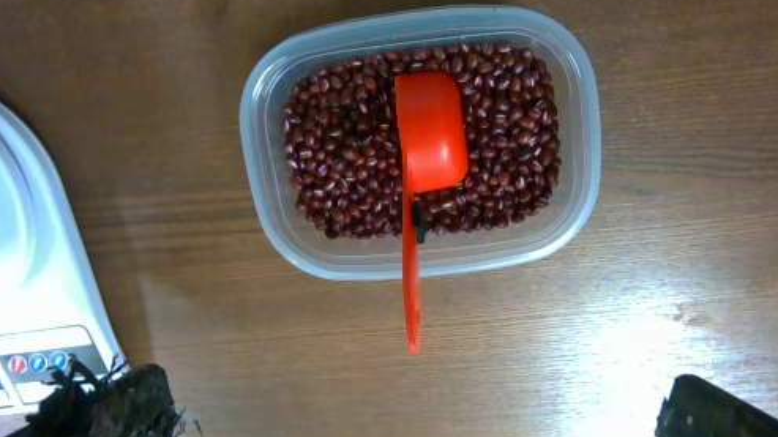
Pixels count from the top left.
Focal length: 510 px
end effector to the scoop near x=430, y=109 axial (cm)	15.9
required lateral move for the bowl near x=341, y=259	left
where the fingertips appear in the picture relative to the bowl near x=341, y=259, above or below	below
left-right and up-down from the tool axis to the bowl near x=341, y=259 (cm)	4.1 left, 5.6 down
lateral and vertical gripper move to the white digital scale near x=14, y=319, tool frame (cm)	25.5 left, 12.2 down
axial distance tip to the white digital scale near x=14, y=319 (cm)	18.4
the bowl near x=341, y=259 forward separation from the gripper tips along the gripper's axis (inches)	5.8
